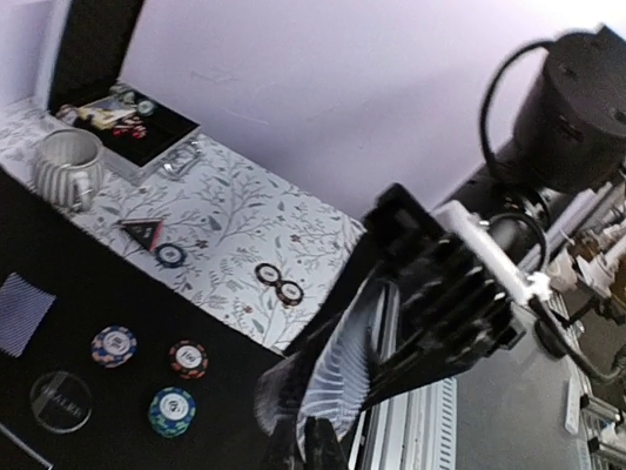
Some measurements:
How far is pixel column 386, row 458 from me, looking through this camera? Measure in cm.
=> Around 41.7cm.
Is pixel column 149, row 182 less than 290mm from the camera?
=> No.
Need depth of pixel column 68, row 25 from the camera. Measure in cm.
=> Around 44.0cm.
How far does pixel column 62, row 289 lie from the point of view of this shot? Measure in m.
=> Around 0.380m.
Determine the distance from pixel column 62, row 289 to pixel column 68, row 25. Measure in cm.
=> Around 37.0cm.
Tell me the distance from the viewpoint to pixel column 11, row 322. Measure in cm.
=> Around 31.8cm.
